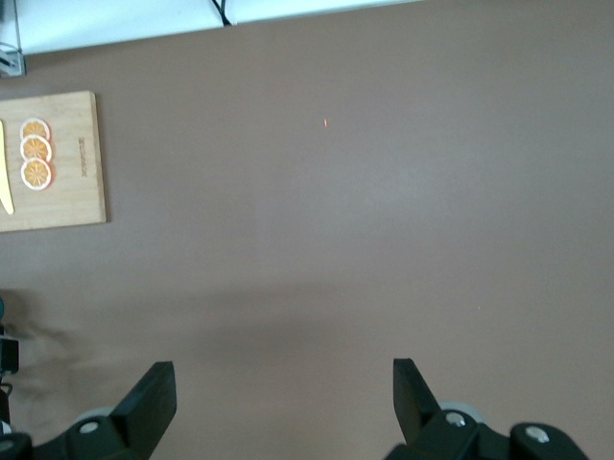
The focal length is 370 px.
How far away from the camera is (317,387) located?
2.166ft

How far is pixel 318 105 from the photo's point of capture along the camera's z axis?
64.8 cm

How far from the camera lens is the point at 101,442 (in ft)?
0.32

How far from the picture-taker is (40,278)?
691 millimetres

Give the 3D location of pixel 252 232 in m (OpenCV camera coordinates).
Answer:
(-0.101, 0.001, 0.661)

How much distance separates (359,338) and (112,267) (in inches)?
18.41

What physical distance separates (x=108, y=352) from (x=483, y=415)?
68.4cm

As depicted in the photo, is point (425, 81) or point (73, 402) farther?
point (73, 402)

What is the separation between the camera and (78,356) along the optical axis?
2.264 ft

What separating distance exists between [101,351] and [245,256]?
328 mm

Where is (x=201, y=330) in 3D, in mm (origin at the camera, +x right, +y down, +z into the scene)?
(-195, 179, 672)

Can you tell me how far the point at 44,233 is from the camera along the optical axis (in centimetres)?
68.7

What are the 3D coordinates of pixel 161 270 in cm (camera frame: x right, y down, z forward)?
(-26.9, 7.1, 67.5)

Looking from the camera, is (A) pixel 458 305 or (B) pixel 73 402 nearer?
(A) pixel 458 305

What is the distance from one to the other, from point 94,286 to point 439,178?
0.65 metres

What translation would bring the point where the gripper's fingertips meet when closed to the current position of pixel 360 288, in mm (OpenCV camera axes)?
(100, 41, 487)

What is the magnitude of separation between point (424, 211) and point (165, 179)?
46.3cm

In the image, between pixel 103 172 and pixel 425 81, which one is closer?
pixel 425 81

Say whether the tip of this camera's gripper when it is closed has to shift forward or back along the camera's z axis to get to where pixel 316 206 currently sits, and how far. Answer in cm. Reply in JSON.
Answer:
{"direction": "forward", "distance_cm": 48.9}

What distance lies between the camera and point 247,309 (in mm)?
666

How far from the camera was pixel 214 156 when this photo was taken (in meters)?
0.66

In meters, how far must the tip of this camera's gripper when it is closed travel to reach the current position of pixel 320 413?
0.56

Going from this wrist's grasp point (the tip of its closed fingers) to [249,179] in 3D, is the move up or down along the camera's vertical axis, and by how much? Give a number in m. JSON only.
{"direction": "up", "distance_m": 0.152}

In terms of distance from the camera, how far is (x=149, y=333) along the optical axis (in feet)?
2.23

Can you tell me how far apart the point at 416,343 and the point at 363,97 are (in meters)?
0.44
